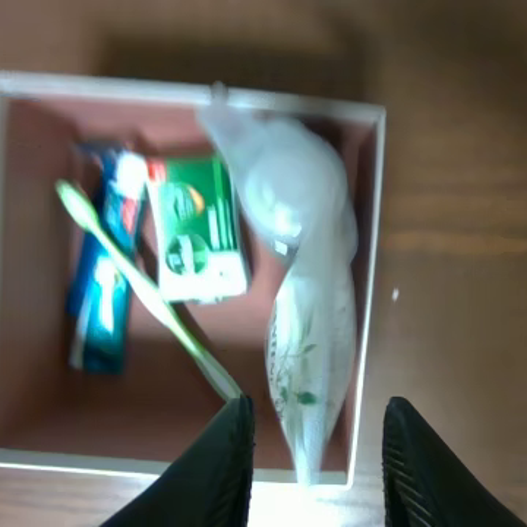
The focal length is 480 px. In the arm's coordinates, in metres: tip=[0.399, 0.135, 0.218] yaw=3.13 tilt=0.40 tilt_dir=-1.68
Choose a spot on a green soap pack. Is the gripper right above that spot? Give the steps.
Green soap pack: at (193, 199)
Where the gripper would land: (306, 301)
Gap right in the image ≈ -0.069 m
Gap up in the image ≈ 0.066 m
Image right, in the arm's axes = (cos(yaw), sin(yaw)) = (cos(3.13), sin(3.13)) = (-1.000, 0.012)
Image up, in the arm's axes = (-sin(yaw), cos(yaw)) = (-0.012, -1.000)
Move = gap right × image right + gap up × image up = -0.069 × (-1.000, 0.012) + 0.066 × (-0.012, -1.000) = (0.068, -0.067) m
Goal = tip + move = (0.399, 0.135) + (0.068, -0.067) = (0.467, 0.068) m
Length of the move = √(0.068² + (-0.067)²) = 0.095 m
Lined up (within 0.02 m)? 0.095 ≥ 0.02, so no
